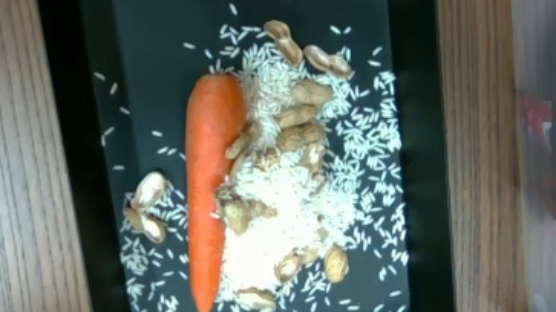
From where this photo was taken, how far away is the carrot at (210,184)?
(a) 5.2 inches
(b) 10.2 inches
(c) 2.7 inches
b
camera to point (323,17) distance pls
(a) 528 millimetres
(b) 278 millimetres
b
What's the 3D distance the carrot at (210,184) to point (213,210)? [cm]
1.5 centimetres
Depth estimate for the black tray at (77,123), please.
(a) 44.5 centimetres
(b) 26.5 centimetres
b
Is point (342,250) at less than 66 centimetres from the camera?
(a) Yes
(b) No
a
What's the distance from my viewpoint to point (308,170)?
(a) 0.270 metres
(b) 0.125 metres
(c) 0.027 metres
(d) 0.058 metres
a
